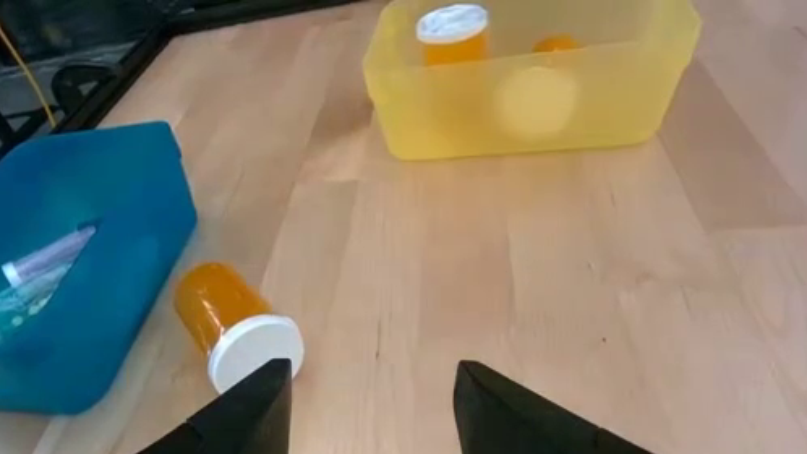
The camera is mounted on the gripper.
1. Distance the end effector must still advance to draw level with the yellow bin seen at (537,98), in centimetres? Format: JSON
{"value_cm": 24.0}
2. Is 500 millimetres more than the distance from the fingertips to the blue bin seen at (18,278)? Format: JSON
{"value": true}
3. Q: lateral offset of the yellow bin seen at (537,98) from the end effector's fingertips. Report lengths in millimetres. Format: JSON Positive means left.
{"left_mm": -115}
